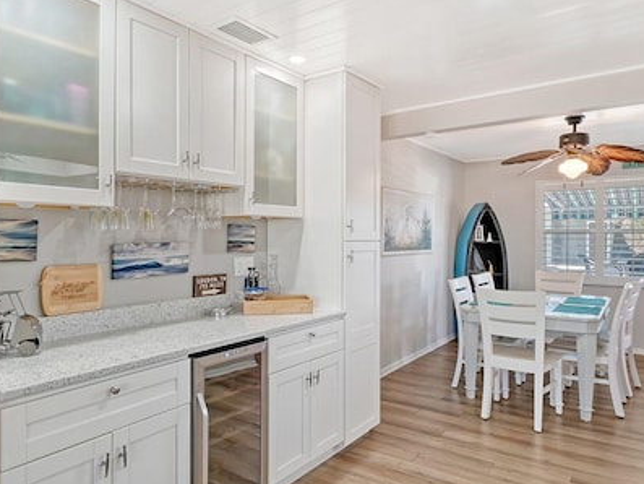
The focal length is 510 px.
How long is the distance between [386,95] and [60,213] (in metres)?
2.41

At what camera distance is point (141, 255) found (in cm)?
267

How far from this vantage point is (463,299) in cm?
501

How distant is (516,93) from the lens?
3580 millimetres

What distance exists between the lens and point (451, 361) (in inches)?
227

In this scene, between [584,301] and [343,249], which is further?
[584,301]

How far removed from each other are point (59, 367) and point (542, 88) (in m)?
3.28

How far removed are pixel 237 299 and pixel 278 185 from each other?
757 mm

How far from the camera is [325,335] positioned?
3081mm

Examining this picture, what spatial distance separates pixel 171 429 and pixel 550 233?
5786mm

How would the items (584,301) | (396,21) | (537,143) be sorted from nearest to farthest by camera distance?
(396,21) → (584,301) → (537,143)

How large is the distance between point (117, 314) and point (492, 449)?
98.8 inches

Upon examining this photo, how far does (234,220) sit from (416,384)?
263 centimetres

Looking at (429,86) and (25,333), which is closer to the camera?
(25,333)

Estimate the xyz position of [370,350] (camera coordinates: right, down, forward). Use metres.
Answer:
(0.33, 0.74, 3.57)

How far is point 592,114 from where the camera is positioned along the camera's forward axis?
4.44m

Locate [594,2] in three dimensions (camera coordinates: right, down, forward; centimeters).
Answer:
(121, -107, 231)

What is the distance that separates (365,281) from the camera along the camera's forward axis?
3.50 meters

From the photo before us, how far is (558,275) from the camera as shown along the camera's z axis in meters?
5.58

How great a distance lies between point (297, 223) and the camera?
3402 millimetres

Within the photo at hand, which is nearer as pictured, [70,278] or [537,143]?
[70,278]

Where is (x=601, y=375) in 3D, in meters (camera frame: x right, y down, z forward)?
(2.59, 1.24, 4.94)

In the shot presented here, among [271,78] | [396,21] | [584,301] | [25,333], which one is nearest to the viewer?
[25,333]
